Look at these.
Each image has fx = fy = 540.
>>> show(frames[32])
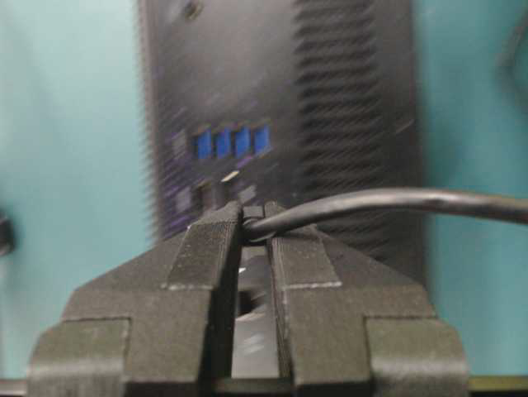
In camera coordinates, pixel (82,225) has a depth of 16.5in.
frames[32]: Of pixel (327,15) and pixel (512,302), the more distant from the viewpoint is pixel (512,302).
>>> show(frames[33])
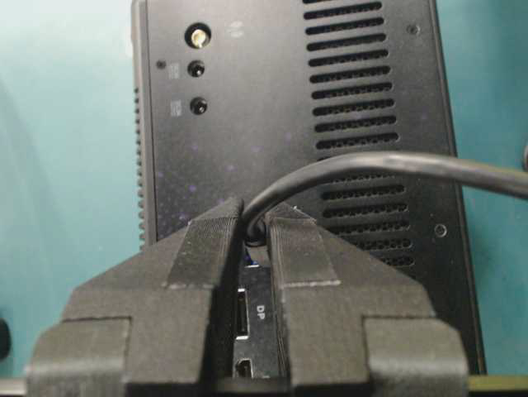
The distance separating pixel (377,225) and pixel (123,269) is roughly 4.2in.
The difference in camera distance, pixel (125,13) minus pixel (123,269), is 11.7in.
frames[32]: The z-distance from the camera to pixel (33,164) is 16.6in.
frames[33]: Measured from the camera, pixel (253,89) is 7.8in away.
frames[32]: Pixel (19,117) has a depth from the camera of 16.6in.
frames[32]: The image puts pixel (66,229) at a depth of 16.5in.
